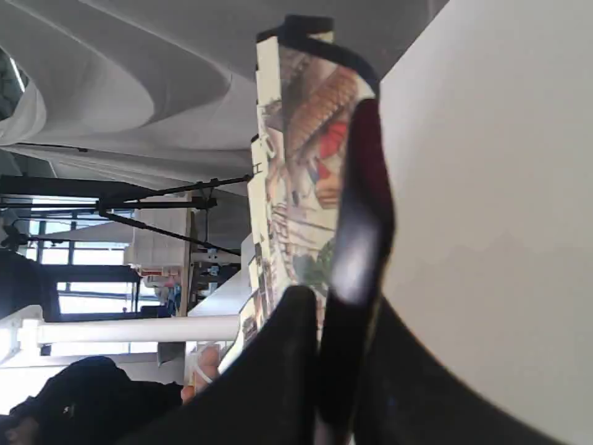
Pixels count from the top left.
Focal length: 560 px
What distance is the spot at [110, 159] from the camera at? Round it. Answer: 264 cm.
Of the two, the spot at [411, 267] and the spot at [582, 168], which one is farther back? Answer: The spot at [411, 267].
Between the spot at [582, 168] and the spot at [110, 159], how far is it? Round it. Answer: 259 cm.
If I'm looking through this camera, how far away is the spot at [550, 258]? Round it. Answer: 30 cm.
